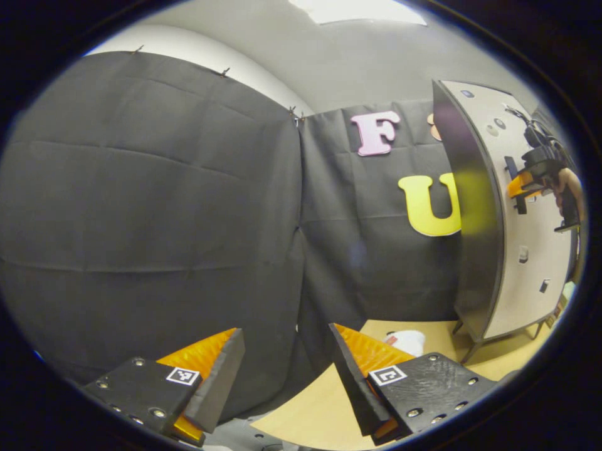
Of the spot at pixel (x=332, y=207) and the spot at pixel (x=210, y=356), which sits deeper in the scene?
The spot at pixel (x=332, y=207).
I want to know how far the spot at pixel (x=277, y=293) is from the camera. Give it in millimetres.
877mm.
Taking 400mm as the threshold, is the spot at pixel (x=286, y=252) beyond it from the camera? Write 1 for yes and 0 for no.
1
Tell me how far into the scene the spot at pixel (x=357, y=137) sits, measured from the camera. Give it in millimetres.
1060mm.
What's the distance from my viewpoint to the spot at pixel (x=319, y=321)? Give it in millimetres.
1007mm.
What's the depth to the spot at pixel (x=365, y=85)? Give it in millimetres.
1996mm.
